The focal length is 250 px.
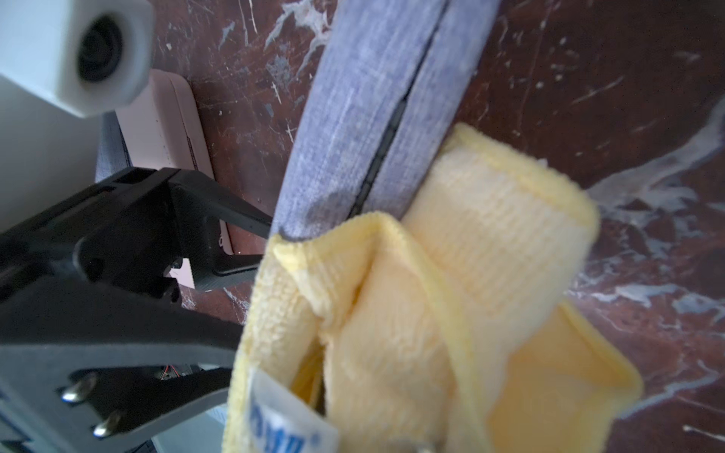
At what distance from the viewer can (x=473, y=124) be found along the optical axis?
0.113 meters

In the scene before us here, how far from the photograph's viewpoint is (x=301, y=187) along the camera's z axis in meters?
0.064

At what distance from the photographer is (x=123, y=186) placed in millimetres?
115

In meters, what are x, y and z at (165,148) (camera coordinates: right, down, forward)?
(-0.138, -0.053, 0.184)

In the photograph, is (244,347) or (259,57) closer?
(244,347)

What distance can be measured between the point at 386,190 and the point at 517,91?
0.266 ft

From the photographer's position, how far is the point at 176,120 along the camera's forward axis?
18.3cm

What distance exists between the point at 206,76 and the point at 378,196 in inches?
7.48

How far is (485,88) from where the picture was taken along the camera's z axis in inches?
4.20

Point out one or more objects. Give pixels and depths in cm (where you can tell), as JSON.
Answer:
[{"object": "case", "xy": [353, 117], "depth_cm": 5.7}, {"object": "cloth", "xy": [451, 293]}]

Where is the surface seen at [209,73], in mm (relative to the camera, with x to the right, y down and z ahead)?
(-104, -102, 181)

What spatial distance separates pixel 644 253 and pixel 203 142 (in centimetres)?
26.4

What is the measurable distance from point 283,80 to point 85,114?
0.336 ft

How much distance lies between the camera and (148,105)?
177 millimetres

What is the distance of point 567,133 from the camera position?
0.322 feet

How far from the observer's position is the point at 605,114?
0.092 m

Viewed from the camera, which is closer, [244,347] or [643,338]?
[244,347]

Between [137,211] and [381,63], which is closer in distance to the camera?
[381,63]
